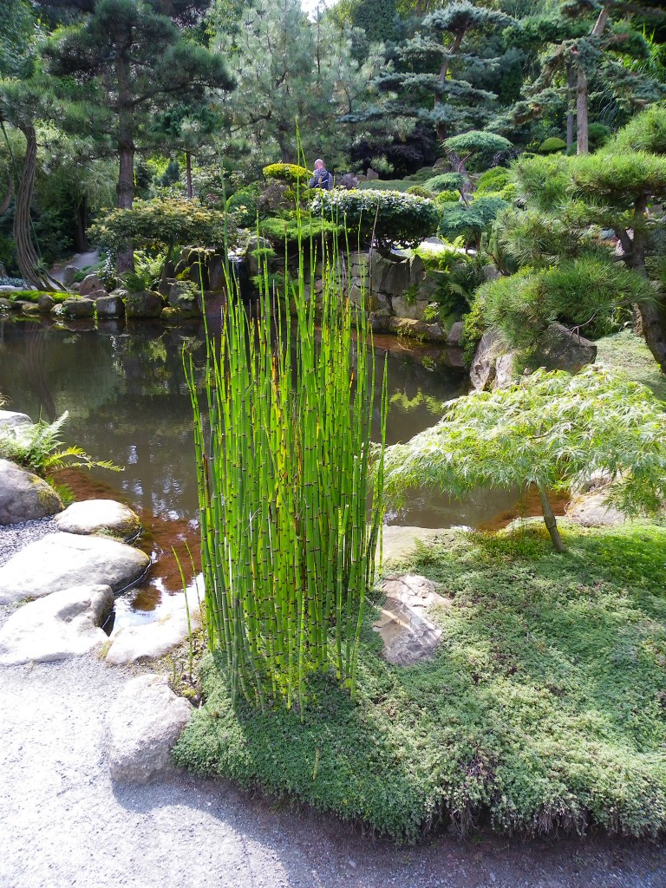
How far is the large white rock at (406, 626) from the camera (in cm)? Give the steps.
Endpoints: (410, 575), (410, 665)
Real size ≈ 23.9 cm
Size in pixels = 665 - 575 = 90 px
Focal length ≈ 630 px
Depth = focal length · real size / size in pixels = 630 · 23.9 / 90 = 167.3 cm
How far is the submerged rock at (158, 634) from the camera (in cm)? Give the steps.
Endpoints: (105, 656), (200, 624)
Real size ≈ 28.4 cm
Size in pixels = √((200 - 105)² + (656 - 624)²) = 100 px
Depth = focal length · real size / size in pixels = 630 · 28.4 / 100 = 178.9 cm
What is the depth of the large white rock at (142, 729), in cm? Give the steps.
Endpoints: (144, 674), (144, 783)
Real size ≈ 24.6 cm
Size in pixels = 783 - 674 = 109 px
Depth = focal length · real size / size in pixels = 630 · 24.6 / 109 = 142.2 cm
